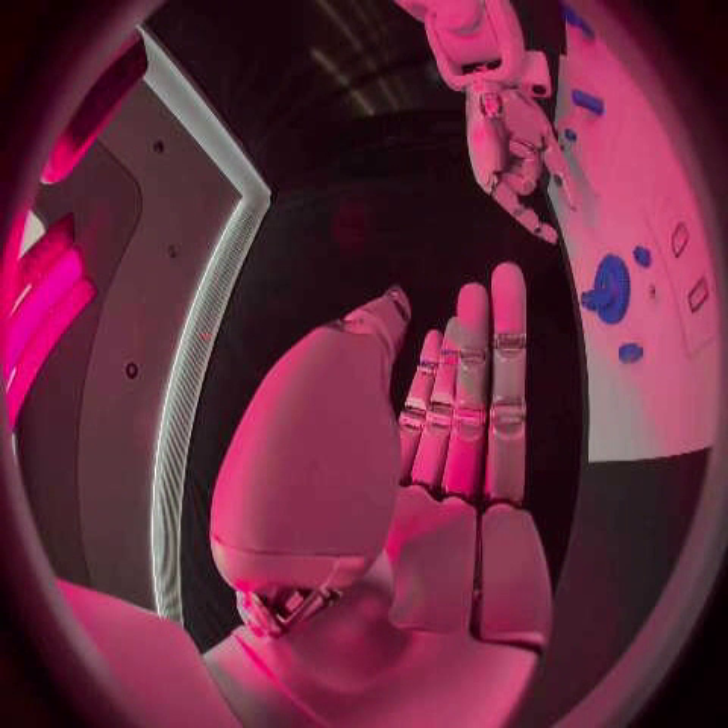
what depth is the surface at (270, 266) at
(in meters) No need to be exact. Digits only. 1.14
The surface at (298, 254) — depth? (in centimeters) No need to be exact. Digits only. 106
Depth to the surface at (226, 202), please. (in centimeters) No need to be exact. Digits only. 119
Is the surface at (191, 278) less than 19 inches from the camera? no
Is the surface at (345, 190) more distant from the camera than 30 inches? yes
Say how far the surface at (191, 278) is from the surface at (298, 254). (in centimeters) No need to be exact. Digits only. 79
